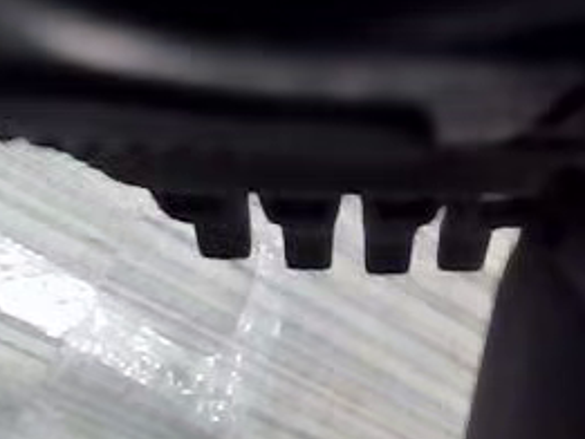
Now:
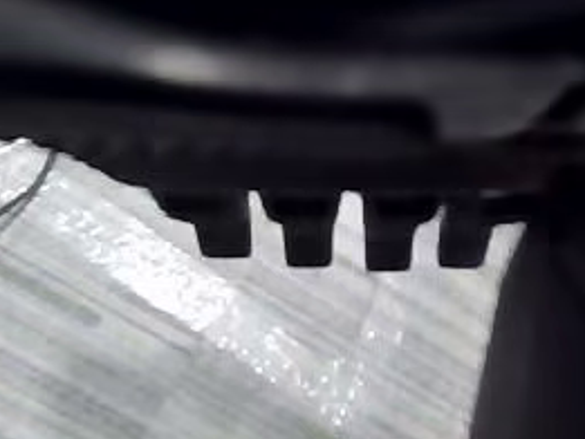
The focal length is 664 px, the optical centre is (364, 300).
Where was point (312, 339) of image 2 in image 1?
[185, 336]
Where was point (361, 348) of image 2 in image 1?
[238, 342]
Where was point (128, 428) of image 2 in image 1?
out of view
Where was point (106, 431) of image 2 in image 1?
out of view
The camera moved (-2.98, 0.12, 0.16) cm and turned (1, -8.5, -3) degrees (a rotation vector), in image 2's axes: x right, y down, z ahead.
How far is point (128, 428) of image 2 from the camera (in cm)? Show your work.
In image 1: out of view, so can't triangulate
Depth ~ 58.9 cm
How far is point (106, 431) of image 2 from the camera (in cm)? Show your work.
In image 1: out of view, so can't triangulate
Depth ~ 58.1 cm
